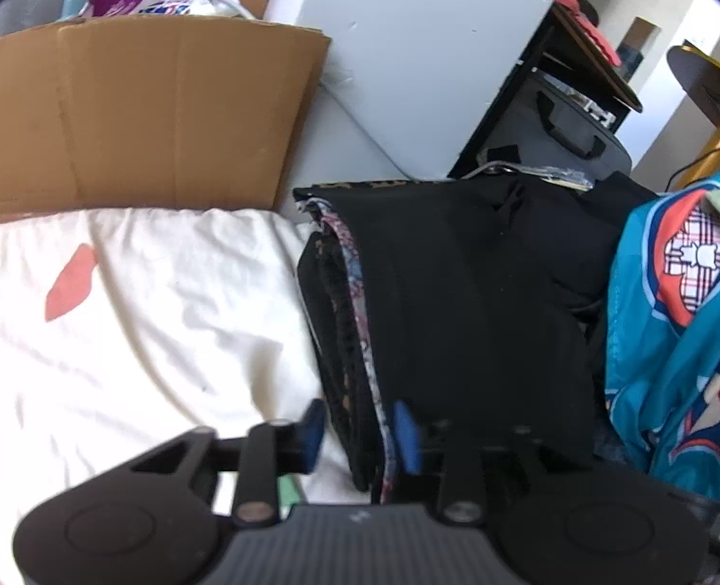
Q: Which is at a greater distance from the camera, the dark bag @ <569, 125> or the folded black garment @ <458, 283>?
A: the dark bag
Q: Report the depth value at the white bedsheet @ <147, 312>.
A: 247 mm
Q: between the cardboard box @ <147, 110> and point <364, 162> which is further from camera
A: point <364, 162>
Q: How far away from the viewer does point <631, 412> sit?
A: 300 mm
